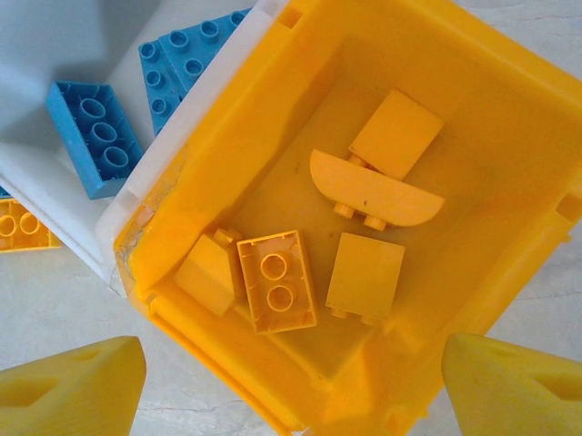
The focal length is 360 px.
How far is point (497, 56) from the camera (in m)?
0.12
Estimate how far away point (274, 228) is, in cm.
20.1
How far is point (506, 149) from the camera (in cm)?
15.9
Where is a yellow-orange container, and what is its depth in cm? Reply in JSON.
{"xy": [502, 163], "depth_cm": 17.0}
